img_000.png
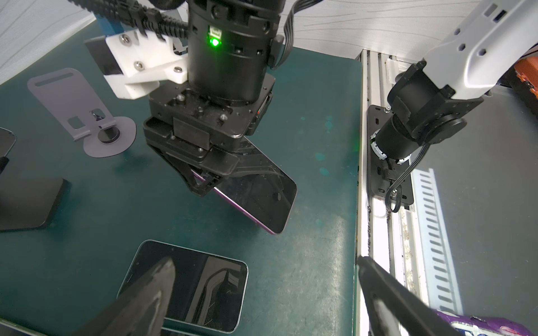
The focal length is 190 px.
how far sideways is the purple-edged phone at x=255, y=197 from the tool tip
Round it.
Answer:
left: 1 centimeter
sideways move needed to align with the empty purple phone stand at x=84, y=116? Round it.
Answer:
left: 26 centimeters
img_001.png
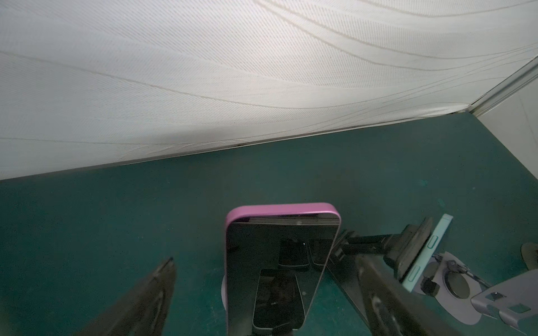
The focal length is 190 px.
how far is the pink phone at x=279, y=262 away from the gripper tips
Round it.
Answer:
3 centimeters
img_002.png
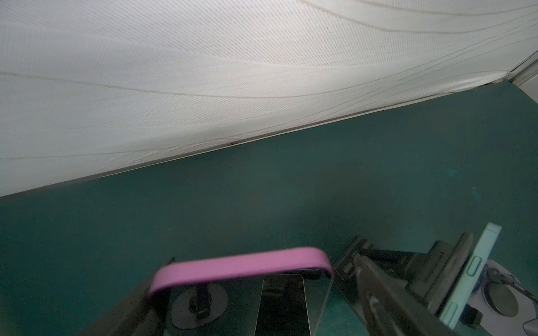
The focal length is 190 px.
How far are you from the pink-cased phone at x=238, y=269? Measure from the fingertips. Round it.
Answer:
3 centimeters
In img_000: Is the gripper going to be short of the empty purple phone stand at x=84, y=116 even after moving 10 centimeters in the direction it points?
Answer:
yep
